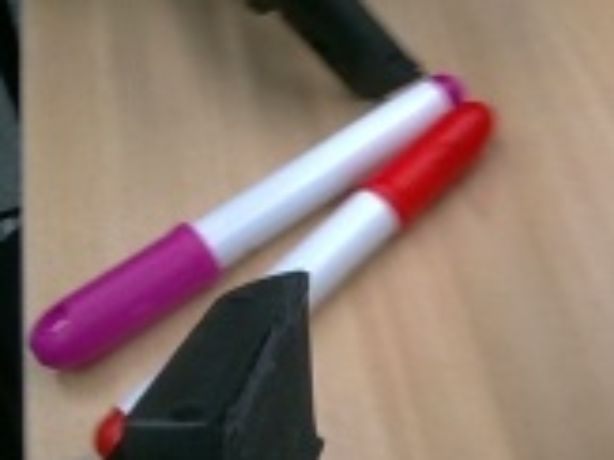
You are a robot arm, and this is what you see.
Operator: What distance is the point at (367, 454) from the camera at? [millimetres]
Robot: Approx. 190 mm.
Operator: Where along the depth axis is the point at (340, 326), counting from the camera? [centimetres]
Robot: Approx. 21.1 cm.
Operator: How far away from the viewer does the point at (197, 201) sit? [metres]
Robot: Approx. 0.242 m.
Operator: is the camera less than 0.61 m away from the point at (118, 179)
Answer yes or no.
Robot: Yes.
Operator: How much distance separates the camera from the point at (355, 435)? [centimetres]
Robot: Approx. 19.3 cm.
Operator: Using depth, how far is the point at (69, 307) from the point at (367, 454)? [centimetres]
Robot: Approx. 7.8 cm.
